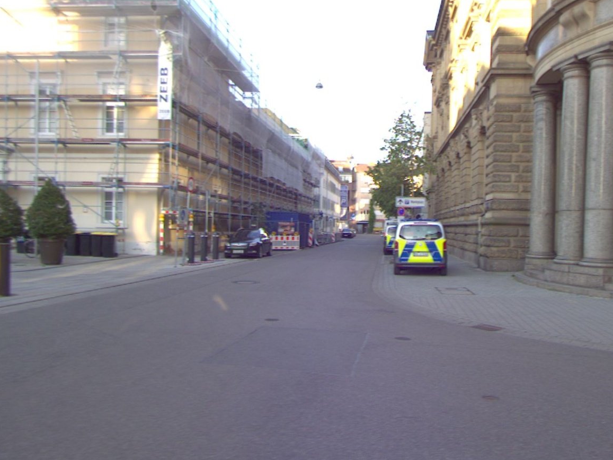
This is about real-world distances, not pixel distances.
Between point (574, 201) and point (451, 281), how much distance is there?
392cm

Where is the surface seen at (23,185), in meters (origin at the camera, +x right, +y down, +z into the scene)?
(-14.17, -2.16, 27.24)

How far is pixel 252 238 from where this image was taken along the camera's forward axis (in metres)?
26.1

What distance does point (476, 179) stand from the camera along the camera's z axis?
78.3 ft

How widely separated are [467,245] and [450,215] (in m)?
8.49

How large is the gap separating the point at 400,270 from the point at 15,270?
1249 cm

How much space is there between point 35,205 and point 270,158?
1128 inches

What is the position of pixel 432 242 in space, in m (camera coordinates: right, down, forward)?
(4.34, 0.41, 17.71)

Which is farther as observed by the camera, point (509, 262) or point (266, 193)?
point (266, 193)

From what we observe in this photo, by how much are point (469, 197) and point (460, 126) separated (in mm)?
3981

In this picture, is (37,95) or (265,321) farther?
(37,95)

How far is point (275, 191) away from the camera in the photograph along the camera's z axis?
56207 mm

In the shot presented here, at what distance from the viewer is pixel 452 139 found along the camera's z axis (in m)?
30.6

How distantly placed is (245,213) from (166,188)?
10450 mm

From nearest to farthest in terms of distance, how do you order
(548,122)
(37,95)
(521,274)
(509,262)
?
(521,274), (548,122), (509,262), (37,95)

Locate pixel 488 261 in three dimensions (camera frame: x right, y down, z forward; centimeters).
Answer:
(697, 113, 1948)

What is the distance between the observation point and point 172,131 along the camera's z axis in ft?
94.7

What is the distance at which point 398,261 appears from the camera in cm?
1794

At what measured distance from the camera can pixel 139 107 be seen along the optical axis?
1035 inches

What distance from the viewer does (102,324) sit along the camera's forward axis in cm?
774

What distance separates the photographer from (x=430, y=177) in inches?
1817

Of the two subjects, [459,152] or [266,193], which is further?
[266,193]

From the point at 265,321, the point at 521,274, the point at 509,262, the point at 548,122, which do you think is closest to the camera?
the point at 265,321
